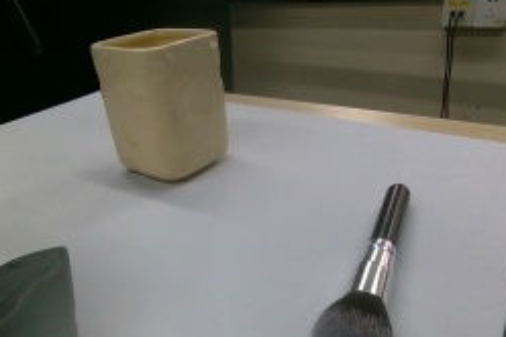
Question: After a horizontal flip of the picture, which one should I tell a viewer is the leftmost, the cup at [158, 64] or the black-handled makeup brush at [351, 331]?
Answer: the black-handled makeup brush

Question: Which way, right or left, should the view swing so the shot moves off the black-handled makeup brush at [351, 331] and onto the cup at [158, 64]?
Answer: left

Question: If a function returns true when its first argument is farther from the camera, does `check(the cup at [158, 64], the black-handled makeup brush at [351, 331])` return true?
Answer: yes

